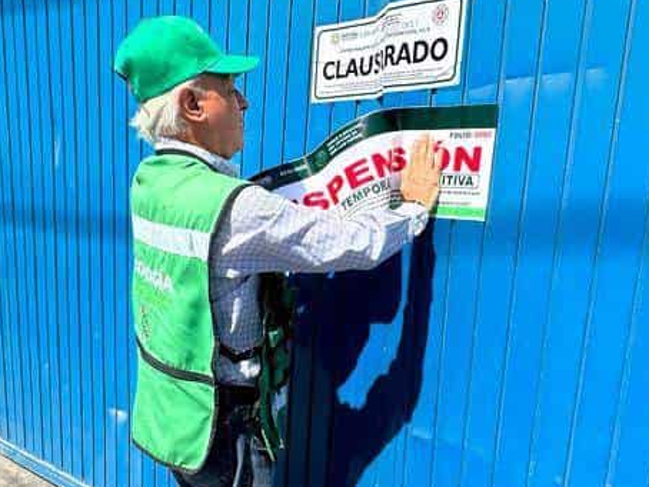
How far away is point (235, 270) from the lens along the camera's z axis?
163 cm

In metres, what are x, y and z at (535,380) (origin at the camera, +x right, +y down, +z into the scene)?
(0.56, 0.37, 1.74)

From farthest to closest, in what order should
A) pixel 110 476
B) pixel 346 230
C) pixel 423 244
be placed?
1. pixel 110 476
2. pixel 423 244
3. pixel 346 230

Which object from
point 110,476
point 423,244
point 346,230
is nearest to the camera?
point 346,230

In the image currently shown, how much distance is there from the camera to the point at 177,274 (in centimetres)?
165

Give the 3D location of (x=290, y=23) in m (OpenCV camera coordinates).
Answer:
(-0.10, -0.67, 2.27)

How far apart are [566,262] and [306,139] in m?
0.94

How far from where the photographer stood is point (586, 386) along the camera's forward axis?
64.8 inches

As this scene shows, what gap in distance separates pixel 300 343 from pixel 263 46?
99 centimetres

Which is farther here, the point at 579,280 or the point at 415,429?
the point at 415,429

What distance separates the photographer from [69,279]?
3.25 meters

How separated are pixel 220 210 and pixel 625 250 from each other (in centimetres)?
95

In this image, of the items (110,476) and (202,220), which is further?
(110,476)

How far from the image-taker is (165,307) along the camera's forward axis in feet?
5.65

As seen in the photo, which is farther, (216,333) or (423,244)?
(423,244)

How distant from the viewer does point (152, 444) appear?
1799mm

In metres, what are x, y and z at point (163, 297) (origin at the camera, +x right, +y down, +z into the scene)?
(-0.41, 0.15, 1.73)

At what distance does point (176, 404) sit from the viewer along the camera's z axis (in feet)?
5.67

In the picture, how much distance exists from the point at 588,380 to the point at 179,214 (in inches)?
42.7

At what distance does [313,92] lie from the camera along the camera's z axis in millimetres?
2213

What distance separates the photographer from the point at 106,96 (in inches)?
117

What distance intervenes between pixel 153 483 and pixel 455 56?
7.17 feet

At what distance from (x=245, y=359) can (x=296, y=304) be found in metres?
0.55
